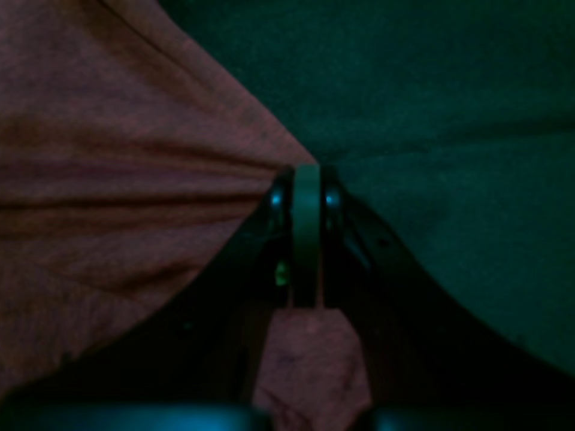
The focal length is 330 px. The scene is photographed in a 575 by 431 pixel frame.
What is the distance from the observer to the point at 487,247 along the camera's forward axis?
133 millimetres

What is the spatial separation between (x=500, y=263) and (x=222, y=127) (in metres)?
0.126

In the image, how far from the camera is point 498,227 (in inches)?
5.21

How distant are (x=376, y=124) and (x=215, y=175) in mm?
63

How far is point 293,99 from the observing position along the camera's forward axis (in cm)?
12.2

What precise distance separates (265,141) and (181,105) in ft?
0.100

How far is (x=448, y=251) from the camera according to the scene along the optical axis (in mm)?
133

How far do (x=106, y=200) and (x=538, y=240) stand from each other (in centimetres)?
17.3

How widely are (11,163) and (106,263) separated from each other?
0.044 m

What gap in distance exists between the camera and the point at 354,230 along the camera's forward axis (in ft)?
0.267

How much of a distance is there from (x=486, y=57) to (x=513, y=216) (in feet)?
0.215

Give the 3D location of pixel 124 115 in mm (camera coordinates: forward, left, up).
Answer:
(115, 55, 34)

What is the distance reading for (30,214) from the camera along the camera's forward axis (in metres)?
0.118

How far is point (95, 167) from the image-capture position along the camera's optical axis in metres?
0.116

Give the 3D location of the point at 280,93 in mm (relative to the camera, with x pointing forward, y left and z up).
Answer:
(122, 2, 45)

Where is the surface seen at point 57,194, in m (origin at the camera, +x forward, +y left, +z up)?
(0.116, 0.077, 0.007)

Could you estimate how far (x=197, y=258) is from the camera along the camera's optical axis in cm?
12.0

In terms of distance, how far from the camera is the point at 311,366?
0.417 ft
